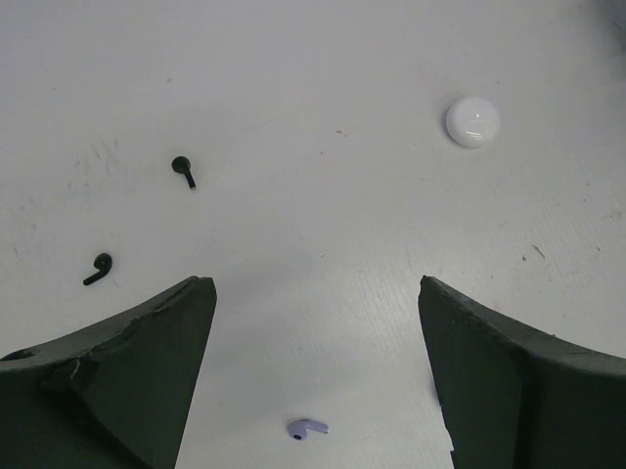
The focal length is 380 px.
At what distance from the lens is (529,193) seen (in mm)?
362

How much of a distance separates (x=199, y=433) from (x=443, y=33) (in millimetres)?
445

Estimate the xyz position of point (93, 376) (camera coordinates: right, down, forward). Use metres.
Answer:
(-0.042, 0.026, 0.072)

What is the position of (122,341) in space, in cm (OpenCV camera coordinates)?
(-4.2, 2.3, 8.4)

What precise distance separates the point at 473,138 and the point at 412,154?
5.8 cm

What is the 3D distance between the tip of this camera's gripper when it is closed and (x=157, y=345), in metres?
0.07

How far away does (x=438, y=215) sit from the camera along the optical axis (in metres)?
0.36

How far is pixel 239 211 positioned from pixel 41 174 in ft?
0.62

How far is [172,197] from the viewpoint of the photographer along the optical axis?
1.157 ft

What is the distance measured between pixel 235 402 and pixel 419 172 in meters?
0.26

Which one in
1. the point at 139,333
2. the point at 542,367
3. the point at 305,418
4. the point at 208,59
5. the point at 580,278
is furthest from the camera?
the point at 208,59

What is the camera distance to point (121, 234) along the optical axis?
1.132 ft

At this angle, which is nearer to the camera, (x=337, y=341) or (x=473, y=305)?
(x=473, y=305)

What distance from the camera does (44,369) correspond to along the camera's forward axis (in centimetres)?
6.0

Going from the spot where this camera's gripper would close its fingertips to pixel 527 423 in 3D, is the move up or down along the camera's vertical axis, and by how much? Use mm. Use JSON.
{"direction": "down", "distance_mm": 17}

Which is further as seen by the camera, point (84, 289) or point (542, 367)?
point (84, 289)

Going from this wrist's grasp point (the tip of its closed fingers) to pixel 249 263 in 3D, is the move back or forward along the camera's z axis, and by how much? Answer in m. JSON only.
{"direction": "forward", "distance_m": 0.194}

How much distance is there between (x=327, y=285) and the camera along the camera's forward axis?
0.34m

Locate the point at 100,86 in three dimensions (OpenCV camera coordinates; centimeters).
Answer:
(-20.9, -14.9, 37.2)

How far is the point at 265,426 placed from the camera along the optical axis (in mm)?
318

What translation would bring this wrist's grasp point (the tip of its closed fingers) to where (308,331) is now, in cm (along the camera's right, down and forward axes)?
(-0.4, 6.3, 18.4)

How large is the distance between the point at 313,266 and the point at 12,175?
0.29 m

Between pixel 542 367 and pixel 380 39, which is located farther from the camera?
pixel 380 39

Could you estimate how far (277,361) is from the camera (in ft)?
1.07

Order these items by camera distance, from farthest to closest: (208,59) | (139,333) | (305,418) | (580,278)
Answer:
(208,59) → (580,278) → (305,418) → (139,333)

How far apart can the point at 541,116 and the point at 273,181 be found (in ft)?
0.90

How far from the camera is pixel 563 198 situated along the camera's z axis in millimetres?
362
